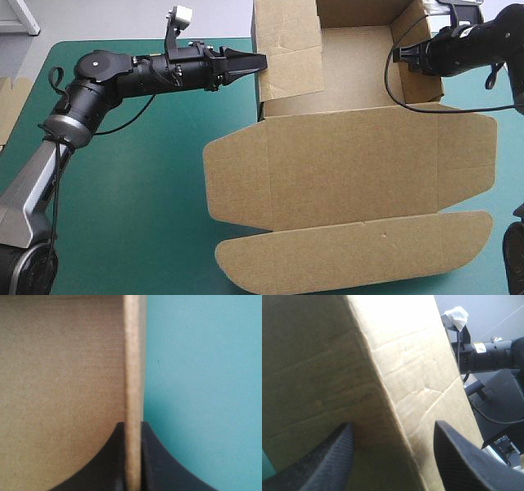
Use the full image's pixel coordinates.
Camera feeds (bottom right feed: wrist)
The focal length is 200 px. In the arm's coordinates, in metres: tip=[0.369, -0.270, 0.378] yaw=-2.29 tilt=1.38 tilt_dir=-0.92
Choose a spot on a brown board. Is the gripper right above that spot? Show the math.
Brown board: pixel (397, 360)
Going straight down, the gripper lands at: (394, 436)
Offset right in the image ≈ -0.021 m
Offset up in the image ≈ 0.029 m
Image right, in the arm's axes = (cos(yaw), sin(yaw)) = (cos(-2.29), sin(-2.29)) = (-0.659, -0.752)
Image up, in the arm's axes = (-sin(yaw), cos(yaw)) = (0.752, -0.659)
Move = offset right × image right + offset up × image up = -0.021 × (-0.659, -0.752) + 0.029 × (0.752, -0.659) = (0.036, -0.003) m
Target = tip + move = (0.369, -0.270) + (0.036, -0.003) = (0.405, -0.273) m
Length of the move = √(0.036² + (-0.003)²) = 0.036 m
Lined up (within 0.02 m)? 0.036 ≥ 0.02, so no
